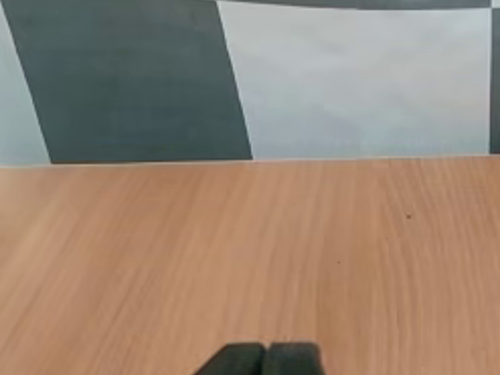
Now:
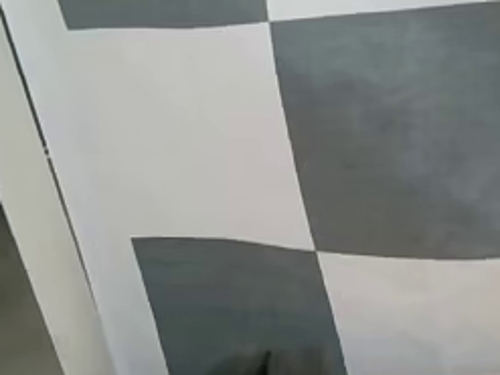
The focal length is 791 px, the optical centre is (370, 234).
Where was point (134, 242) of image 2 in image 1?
out of view
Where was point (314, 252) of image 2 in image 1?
[214, 1]
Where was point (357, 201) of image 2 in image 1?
out of view
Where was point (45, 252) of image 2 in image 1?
out of view
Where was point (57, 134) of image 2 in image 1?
out of view
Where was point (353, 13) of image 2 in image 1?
out of view
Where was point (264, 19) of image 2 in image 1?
out of view
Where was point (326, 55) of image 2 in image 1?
out of view
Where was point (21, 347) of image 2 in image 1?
out of view
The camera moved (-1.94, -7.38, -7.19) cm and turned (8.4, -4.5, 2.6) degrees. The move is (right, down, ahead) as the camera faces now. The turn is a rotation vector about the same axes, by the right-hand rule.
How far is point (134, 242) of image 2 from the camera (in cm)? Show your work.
In image 1: out of view, so can't triangulate
Depth: about 57.1 cm
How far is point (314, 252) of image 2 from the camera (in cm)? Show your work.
In image 1: (214, 1)
Lens distortion: small
With the camera's turn undone = (214, 1) rotated by (-8.4, 4.5, -2.6) degrees = (274, 130)
Shift in y = 130 - 252 = -122 px
Pixels from centre = 130 - 234 = -104 px
Depth = (focal length * move down - pixels from centre * move ahead) / shift = (791 * (-7.38) - (-104) * (-7.19)) / (-122) = (-5837.58 - 747.76) / (-122) = -6585.34 / (-122) = 54.0 cm
